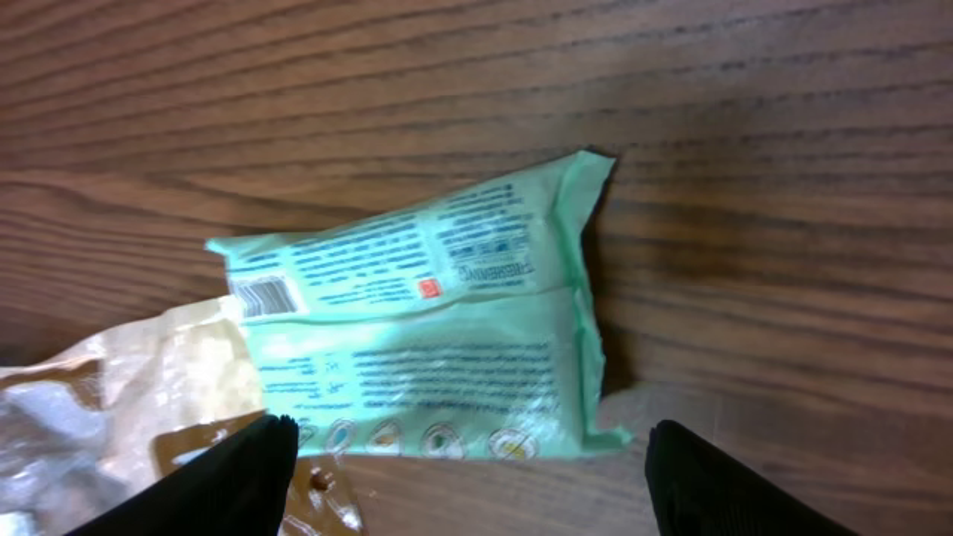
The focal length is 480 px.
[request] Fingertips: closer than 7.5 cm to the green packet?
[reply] Yes
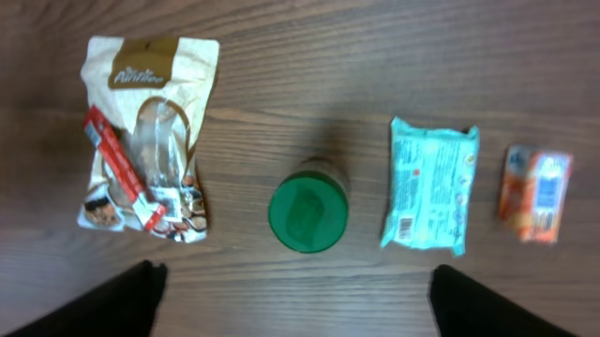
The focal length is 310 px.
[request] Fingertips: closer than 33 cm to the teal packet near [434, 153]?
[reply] Yes
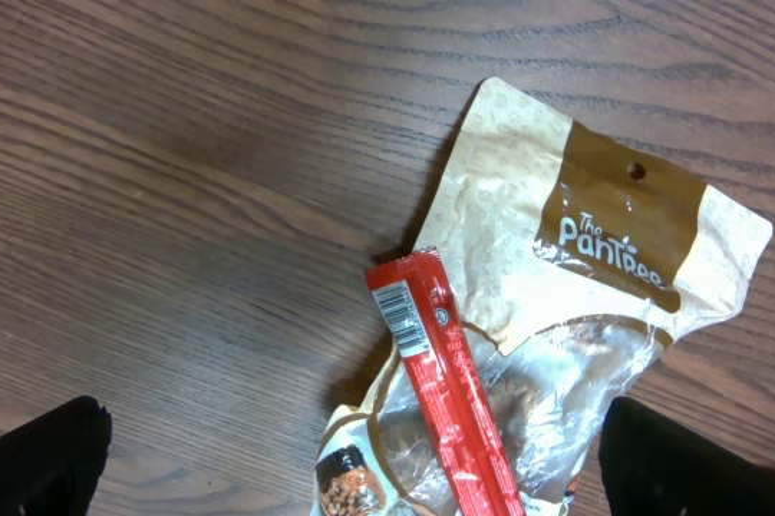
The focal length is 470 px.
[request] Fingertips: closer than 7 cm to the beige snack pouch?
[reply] No
